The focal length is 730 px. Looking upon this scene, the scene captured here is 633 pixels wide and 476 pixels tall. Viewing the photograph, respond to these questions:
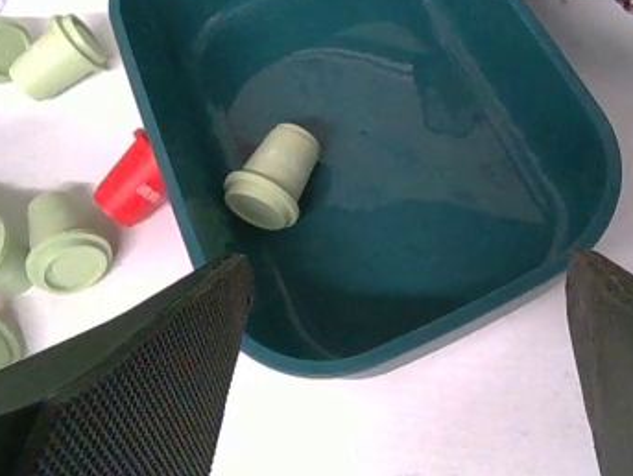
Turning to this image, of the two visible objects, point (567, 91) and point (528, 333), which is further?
point (528, 333)

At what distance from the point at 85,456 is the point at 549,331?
0.250m

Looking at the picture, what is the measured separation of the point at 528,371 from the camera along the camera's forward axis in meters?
0.296

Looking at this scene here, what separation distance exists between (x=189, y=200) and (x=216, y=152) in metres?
0.075

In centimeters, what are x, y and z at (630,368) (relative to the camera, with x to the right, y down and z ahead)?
(4.7, 2.0, 10.5)

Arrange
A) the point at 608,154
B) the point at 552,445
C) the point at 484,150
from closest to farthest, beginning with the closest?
the point at 608,154, the point at 552,445, the point at 484,150

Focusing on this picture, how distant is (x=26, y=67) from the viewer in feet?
1.295

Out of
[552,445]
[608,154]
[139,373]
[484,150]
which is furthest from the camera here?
[484,150]

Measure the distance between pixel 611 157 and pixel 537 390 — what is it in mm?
101

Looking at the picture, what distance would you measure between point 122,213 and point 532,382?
20.2cm

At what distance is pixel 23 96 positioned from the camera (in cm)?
41.9

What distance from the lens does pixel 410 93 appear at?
1.165ft

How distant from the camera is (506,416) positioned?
0.292 meters

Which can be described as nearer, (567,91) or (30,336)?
(567,91)

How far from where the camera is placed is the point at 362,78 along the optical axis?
1.199ft

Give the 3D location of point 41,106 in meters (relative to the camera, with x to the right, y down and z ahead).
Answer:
(-0.149, -0.073, 0.412)

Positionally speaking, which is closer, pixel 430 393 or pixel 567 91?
pixel 567 91

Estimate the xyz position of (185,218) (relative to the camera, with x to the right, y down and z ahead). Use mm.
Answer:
(-49, -8, 286)

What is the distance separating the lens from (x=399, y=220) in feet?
1.089

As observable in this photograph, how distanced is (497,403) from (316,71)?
7.41 inches

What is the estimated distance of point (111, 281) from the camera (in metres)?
0.360

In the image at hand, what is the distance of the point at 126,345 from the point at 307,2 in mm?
325

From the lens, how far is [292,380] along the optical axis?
0.319m
